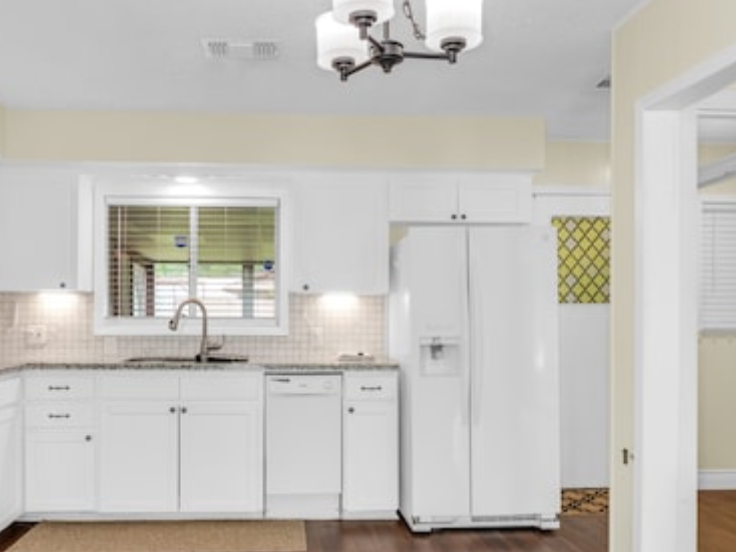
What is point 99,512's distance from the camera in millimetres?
3902

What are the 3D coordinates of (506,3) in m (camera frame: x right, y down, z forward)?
(0.57, -1.13, 2.99)

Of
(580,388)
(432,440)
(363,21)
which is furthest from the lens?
(580,388)

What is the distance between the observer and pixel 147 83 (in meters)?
3.79

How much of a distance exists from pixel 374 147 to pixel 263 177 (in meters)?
0.74

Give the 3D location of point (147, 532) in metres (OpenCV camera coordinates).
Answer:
(-1.27, 1.47, 3.75)

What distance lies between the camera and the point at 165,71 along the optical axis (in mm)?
3615

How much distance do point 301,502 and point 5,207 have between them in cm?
266

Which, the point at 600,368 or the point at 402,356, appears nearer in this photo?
the point at 402,356

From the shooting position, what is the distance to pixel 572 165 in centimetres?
517

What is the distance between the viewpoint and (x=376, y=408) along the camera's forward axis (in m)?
4.12

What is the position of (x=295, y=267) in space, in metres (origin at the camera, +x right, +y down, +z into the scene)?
(-0.48, -0.05, 4.43)

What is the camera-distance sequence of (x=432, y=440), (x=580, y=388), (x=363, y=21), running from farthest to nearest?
(x=580, y=388) → (x=432, y=440) → (x=363, y=21)

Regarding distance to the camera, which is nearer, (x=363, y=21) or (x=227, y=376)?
(x=363, y=21)

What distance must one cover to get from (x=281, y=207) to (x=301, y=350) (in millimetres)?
981

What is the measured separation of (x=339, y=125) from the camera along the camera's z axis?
14.6 feet

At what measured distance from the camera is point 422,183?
4.57m

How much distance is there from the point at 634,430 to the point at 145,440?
8.71 ft

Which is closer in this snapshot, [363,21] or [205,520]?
[363,21]

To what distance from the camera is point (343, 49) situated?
2.12 meters

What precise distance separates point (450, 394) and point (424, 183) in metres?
1.42

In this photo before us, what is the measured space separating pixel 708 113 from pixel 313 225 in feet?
7.52

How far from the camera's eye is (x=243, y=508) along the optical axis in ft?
13.1
